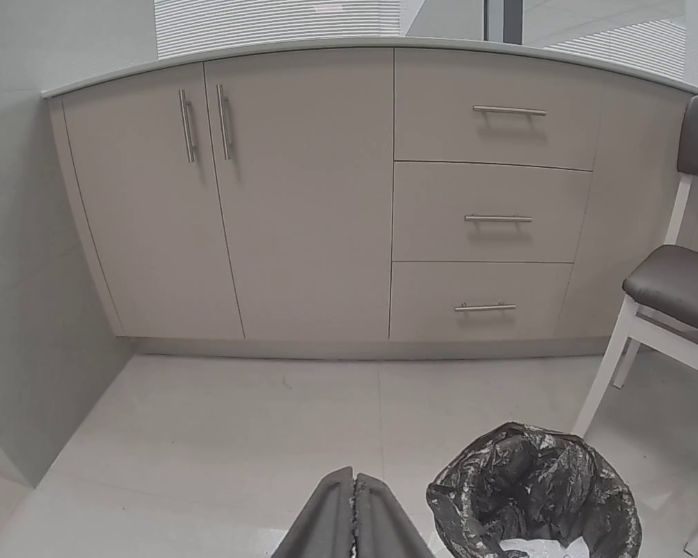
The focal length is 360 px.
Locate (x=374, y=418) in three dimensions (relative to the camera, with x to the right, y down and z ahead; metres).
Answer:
(0.060, 0.330, 0.810)

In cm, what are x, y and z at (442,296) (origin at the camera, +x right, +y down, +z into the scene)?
(22.4, 4.1, 84.0)

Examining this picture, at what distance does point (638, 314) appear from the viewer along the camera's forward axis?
1.547ft

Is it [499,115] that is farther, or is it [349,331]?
[349,331]

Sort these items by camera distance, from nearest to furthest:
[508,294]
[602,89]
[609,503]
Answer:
[609,503] → [602,89] → [508,294]

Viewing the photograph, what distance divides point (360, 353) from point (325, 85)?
0.69 m

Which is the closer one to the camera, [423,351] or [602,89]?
[602,89]

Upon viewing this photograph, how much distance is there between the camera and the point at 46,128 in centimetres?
64.9

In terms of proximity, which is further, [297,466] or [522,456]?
[297,466]

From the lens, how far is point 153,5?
1.00m

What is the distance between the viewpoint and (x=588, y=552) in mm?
340

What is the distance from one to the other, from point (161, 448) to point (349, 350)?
1.804 ft

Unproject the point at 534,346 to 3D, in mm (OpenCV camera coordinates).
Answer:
(544, 194, 966)

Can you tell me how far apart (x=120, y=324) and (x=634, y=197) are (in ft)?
4.55

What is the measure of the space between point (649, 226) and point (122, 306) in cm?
139.9

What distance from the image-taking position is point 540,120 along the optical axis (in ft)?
2.11

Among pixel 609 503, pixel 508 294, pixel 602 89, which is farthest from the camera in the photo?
pixel 508 294

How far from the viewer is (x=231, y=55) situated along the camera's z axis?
616 mm

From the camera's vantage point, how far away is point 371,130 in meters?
0.68

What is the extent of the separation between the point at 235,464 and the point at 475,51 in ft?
3.18

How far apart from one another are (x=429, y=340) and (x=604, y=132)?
2.098 feet

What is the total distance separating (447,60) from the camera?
23.91 inches

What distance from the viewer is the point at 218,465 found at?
68.5cm
